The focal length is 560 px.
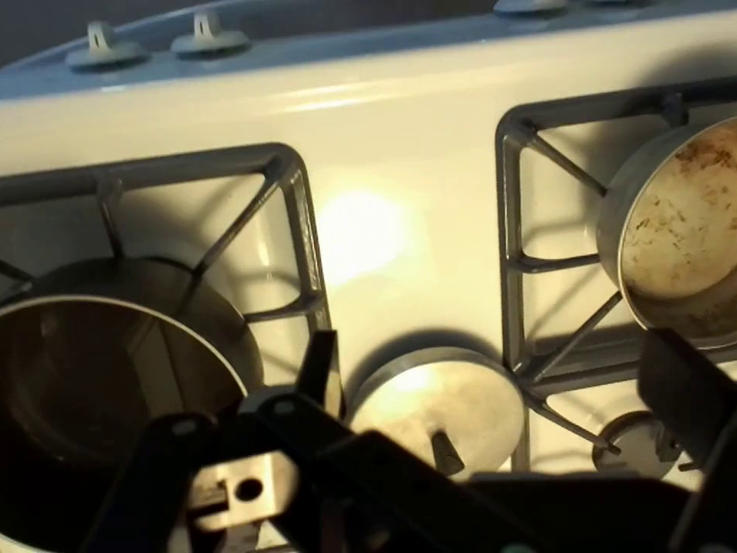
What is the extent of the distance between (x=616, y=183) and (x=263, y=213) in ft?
0.858

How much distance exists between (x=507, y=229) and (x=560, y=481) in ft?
1.170

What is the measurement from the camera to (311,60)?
1.261 ft

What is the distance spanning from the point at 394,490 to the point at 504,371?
0.414m

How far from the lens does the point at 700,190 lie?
436 mm

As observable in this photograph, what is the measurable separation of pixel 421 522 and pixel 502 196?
37.3 cm

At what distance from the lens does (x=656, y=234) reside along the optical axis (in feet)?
1.463

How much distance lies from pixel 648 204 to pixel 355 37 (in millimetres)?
260

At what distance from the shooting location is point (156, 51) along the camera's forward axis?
1.379 feet

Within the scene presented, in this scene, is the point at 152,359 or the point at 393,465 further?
the point at 152,359

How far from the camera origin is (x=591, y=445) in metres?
0.542

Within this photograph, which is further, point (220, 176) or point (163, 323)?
point (163, 323)

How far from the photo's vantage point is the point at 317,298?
17.20 inches

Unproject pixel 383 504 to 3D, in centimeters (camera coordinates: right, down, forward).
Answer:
(0.2, 3.3, 8.2)

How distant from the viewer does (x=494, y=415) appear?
49.1 cm

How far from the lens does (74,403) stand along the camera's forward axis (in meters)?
0.441

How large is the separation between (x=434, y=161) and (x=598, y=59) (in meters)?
0.135

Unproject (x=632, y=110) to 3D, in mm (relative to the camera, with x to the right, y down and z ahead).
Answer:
(194, -122, 409)

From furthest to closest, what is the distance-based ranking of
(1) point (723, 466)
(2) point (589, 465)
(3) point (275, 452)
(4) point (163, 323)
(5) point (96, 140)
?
(2) point (589, 465), (4) point (163, 323), (5) point (96, 140), (3) point (275, 452), (1) point (723, 466)

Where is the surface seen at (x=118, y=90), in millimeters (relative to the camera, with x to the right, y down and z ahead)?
(-160, -119, 368)

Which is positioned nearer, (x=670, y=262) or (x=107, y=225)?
(x=107, y=225)

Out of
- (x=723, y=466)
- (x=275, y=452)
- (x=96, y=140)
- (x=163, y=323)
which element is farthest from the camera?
(x=163, y=323)

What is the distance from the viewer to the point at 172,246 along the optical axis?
41.6cm
